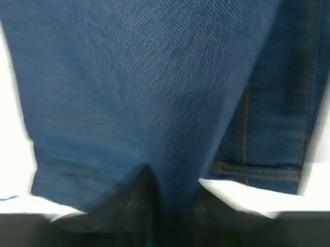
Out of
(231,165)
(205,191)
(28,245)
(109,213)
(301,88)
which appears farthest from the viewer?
(231,165)

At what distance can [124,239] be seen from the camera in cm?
5.2

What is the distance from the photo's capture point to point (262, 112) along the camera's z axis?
0.198m

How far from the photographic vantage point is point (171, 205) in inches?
4.53

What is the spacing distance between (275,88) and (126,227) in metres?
0.160

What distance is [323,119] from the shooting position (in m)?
0.201

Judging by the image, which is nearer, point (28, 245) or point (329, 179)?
point (28, 245)

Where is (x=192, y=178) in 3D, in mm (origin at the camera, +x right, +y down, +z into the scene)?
(11, 23, 113)

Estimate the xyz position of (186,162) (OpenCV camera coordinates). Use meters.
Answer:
(0.009, 0.017, 0.121)

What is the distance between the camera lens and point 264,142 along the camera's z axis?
0.680 feet

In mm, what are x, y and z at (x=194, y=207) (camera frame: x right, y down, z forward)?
(9, 26, 84)

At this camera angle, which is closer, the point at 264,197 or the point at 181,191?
the point at 181,191

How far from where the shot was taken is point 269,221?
0.106ft

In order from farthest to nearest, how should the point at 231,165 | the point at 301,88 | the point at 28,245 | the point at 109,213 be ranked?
1. the point at 231,165
2. the point at 301,88
3. the point at 109,213
4. the point at 28,245

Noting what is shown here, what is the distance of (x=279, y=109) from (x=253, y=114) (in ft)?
0.060

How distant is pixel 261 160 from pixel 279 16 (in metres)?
0.107

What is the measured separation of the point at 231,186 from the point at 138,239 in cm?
19.1

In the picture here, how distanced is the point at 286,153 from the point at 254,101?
0.050 metres

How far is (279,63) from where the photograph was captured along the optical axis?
0.177 m

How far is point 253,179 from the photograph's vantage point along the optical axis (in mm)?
227

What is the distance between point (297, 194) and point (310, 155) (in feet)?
0.127

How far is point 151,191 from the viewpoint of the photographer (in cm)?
11.6

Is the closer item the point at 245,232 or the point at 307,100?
the point at 245,232
